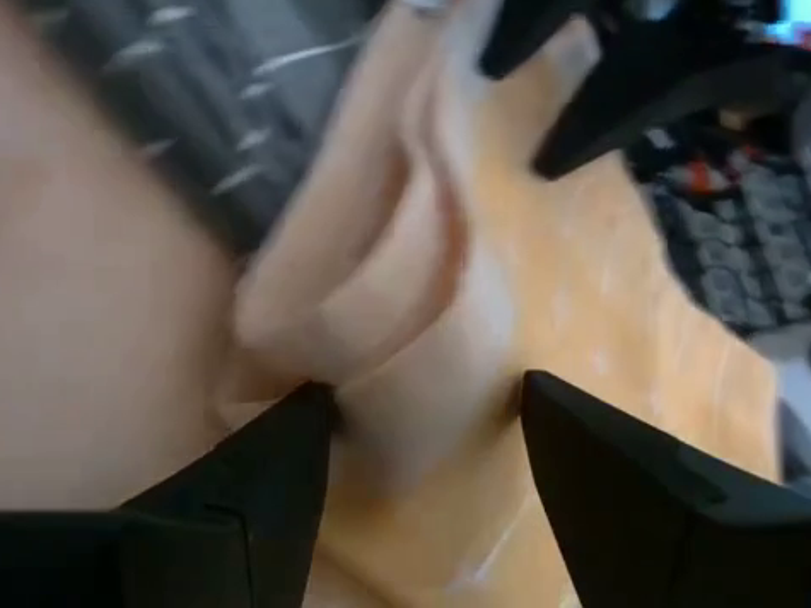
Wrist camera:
The Euclidean distance from the gripper fingertips to the cloth near [448, 274] is 3 centimeters.
